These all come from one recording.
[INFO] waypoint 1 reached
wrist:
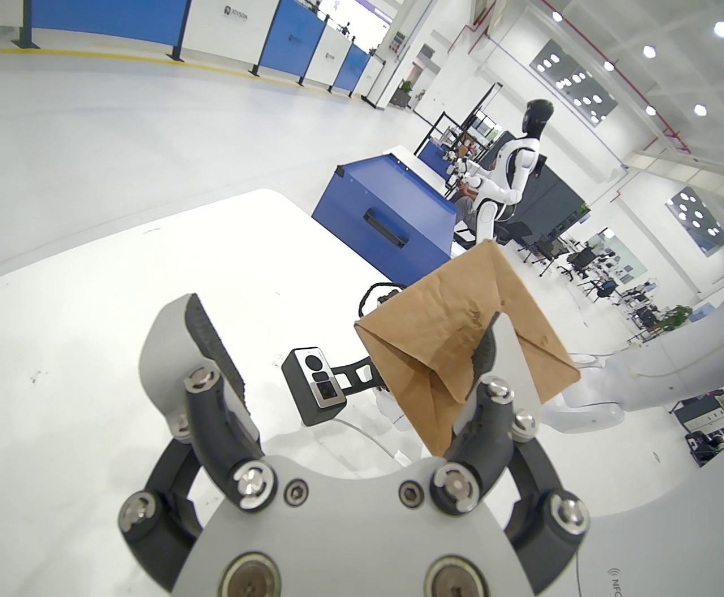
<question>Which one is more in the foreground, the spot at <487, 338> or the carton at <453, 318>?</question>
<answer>The spot at <487, 338>.</answer>
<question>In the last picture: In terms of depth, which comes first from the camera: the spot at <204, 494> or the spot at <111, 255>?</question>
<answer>The spot at <204, 494>.</answer>
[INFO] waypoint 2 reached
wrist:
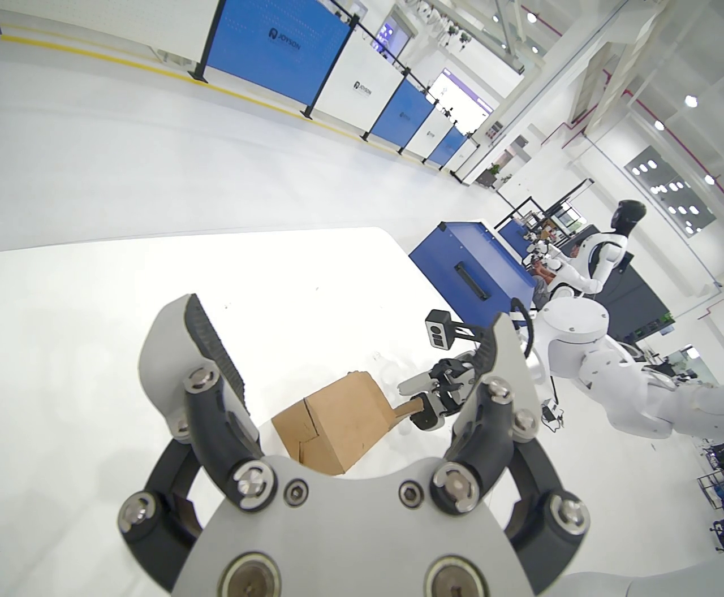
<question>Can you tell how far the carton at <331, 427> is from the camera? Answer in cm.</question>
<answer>27.3 cm.</answer>
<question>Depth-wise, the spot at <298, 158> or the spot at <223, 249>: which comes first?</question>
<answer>The spot at <223, 249>.</answer>
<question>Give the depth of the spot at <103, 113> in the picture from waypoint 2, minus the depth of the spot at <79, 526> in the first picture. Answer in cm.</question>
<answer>116.6 cm.</answer>
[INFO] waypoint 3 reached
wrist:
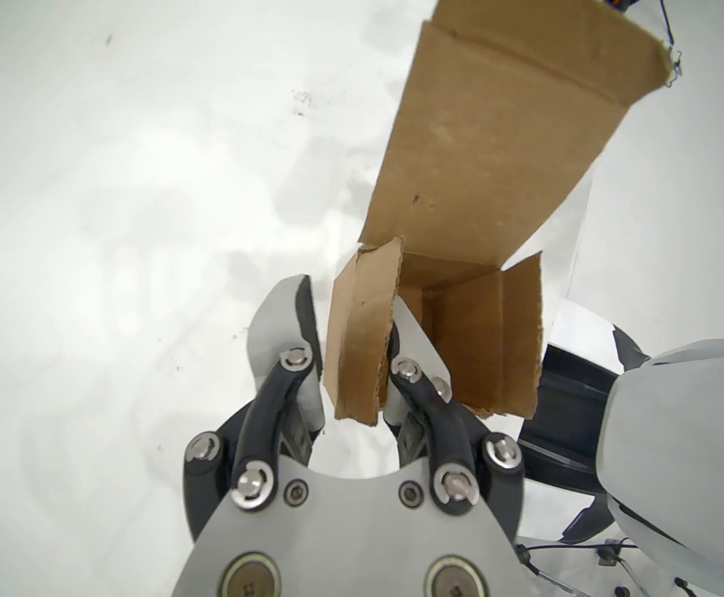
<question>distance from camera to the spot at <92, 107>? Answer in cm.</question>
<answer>18.5 cm.</answer>
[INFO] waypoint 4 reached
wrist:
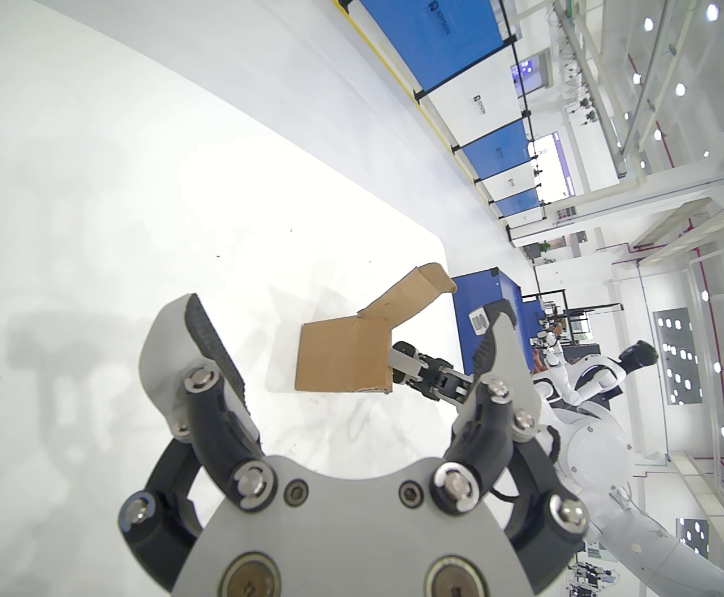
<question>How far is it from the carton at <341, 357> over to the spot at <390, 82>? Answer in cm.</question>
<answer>331.2 cm.</answer>
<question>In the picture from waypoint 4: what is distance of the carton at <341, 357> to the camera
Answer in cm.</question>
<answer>29.0 cm.</answer>
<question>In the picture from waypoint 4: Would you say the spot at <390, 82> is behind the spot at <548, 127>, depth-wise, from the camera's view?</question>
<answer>No.</answer>
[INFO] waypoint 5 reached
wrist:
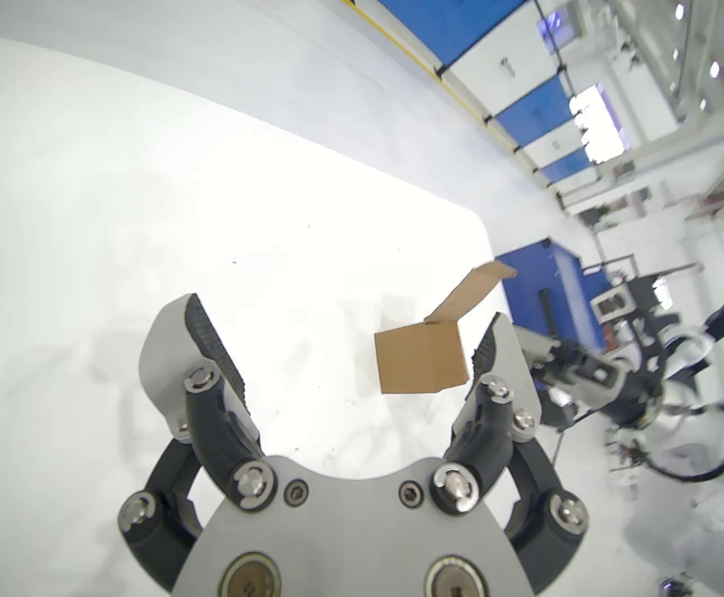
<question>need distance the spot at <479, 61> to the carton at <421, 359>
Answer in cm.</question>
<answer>404.5 cm.</answer>
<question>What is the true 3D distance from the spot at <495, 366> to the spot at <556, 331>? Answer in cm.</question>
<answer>78.3 cm.</answer>
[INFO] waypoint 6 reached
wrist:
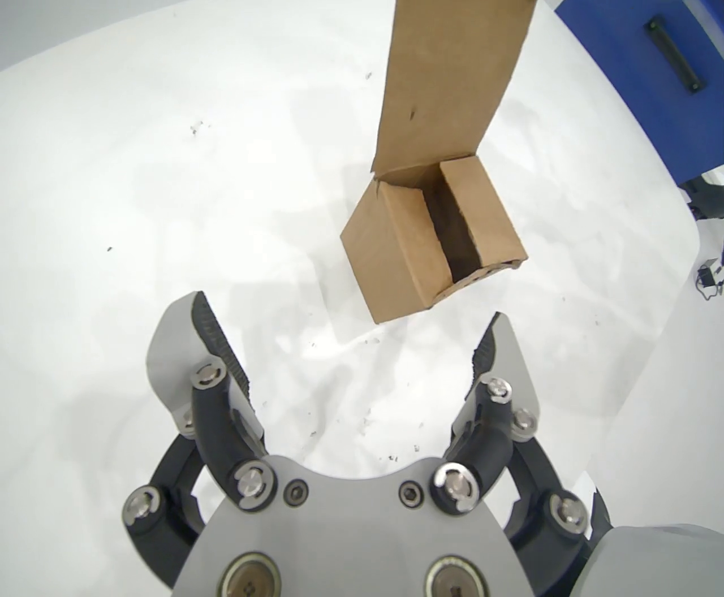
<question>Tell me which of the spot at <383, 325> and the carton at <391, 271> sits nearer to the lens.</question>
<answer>The carton at <391, 271>.</answer>
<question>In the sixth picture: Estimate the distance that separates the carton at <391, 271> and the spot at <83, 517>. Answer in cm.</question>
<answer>24.4 cm.</answer>
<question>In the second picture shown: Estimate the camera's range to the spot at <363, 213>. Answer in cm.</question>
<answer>260.0 cm.</answer>
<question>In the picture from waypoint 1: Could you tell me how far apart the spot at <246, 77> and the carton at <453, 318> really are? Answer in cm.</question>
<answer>460.4 cm.</answer>
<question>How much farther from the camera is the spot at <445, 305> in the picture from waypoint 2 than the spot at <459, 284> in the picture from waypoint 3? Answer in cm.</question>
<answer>62.3 cm.</answer>
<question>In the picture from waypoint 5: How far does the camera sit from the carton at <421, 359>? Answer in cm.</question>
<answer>30.9 cm.</answer>
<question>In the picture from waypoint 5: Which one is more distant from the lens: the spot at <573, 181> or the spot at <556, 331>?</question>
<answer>The spot at <573, 181>.</answer>
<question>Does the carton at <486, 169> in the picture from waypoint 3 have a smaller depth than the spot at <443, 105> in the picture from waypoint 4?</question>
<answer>Yes.</answer>
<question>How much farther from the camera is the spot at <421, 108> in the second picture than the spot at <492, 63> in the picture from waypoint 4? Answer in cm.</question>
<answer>163.7 cm.</answer>
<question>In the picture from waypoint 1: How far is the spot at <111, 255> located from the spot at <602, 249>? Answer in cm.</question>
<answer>772.8 cm.</answer>
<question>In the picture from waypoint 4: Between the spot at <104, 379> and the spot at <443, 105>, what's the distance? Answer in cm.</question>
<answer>426.7 cm.</answer>
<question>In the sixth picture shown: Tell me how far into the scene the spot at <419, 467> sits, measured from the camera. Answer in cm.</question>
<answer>6.2 cm.</answer>
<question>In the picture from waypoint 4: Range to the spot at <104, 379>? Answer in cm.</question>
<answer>18.0 cm.</answer>
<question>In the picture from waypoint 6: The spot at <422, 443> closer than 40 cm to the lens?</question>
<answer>Yes.</answer>
